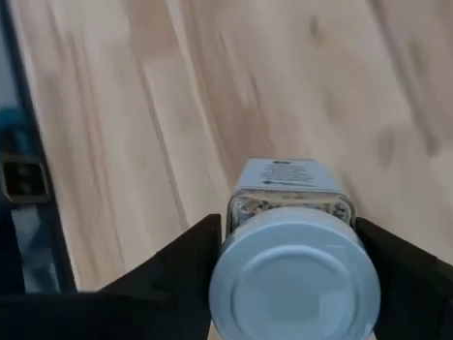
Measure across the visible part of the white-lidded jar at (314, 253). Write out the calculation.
True size ~ 3.8 cm
Edges: (220, 253), (367, 253)
Size in the image = 367 - 220 = 147 px
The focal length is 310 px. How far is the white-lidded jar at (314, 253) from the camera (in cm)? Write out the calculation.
Distance = focal length * true size / size in the image = 310 * 3.8 / 147 = 8.0 cm
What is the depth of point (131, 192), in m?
0.319
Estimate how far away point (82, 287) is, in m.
0.326
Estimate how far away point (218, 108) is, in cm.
30.3
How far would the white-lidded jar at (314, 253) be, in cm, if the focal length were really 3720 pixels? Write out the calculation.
Distance = focal length * true size / size in the image = 3720 * 3.8 / 147 = 96.2 cm
